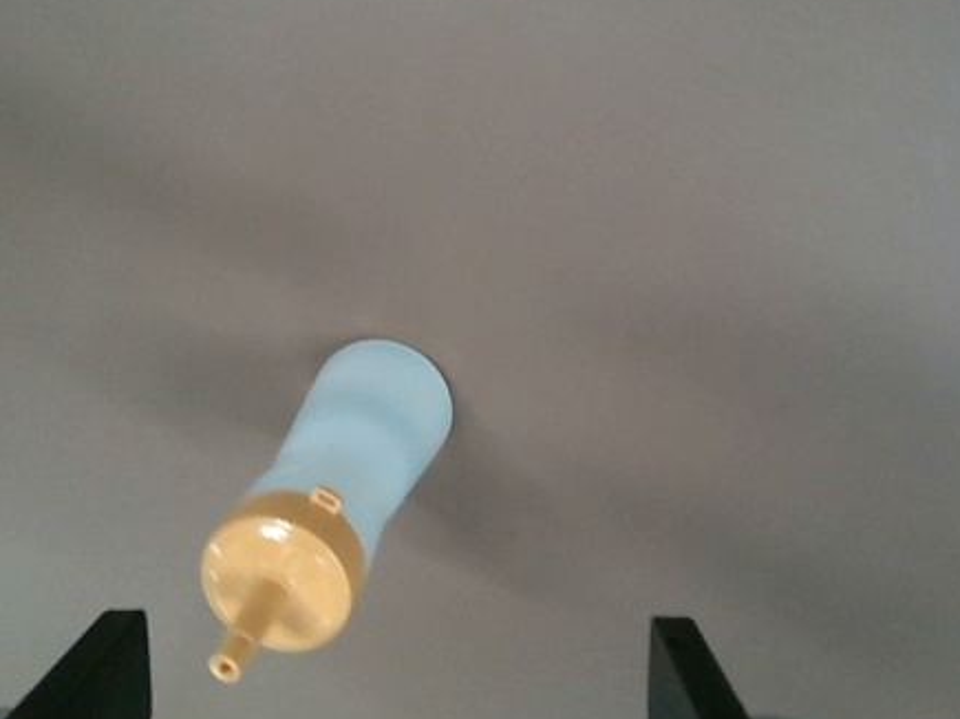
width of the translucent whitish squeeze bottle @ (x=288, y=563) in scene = 0.048 m.
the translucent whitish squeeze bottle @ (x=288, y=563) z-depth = 0.273 m.
